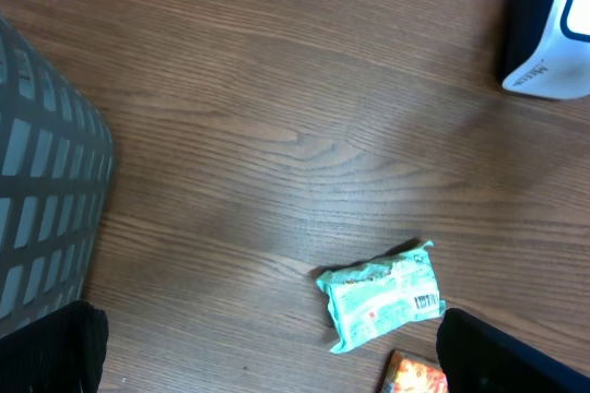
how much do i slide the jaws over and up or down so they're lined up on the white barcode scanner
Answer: Right: 25.1 cm, up: 5.3 cm.
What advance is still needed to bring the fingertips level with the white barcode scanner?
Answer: 25.7 cm.
